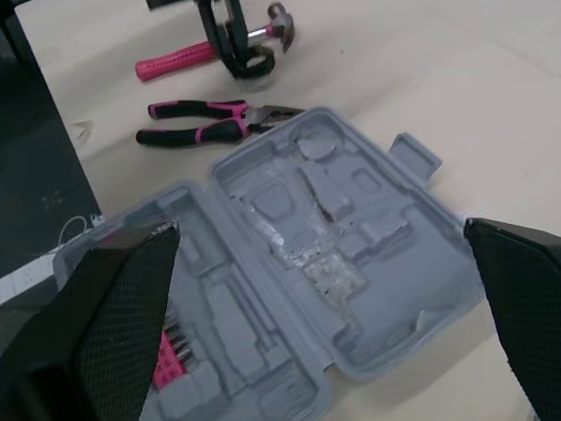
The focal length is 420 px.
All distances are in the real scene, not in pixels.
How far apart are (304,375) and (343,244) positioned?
0.088 m

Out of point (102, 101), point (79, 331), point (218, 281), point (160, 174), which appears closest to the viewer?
point (79, 331)

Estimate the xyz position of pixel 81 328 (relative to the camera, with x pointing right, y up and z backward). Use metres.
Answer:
(-0.028, -0.017, -0.060)

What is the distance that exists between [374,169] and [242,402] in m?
0.182

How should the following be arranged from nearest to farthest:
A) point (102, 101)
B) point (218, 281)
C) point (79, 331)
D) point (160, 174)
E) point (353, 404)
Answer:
1. point (79, 331)
2. point (353, 404)
3. point (218, 281)
4. point (160, 174)
5. point (102, 101)

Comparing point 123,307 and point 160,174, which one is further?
point 160,174

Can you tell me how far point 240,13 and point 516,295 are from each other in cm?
33.0

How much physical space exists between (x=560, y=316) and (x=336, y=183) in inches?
9.82

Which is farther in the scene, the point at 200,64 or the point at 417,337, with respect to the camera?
the point at 200,64

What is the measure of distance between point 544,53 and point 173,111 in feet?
1.141

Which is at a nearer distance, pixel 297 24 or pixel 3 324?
pixel 3 324

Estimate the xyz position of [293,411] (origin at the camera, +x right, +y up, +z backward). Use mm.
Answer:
(7, -108, -230)

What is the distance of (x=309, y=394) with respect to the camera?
234 mm

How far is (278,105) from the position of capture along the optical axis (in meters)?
0.389

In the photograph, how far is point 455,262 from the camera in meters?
0.266

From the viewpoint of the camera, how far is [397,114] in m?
0.357

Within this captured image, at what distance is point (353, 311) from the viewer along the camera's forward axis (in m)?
0.260

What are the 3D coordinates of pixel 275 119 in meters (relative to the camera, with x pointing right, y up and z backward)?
(-0.004, 0.080, -0.365)

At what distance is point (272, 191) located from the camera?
0.325 metres

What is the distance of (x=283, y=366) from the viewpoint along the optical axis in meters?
0.246

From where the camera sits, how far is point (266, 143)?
34.5 centimetres

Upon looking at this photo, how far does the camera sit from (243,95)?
0.406 meters

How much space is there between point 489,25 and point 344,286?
322 mm
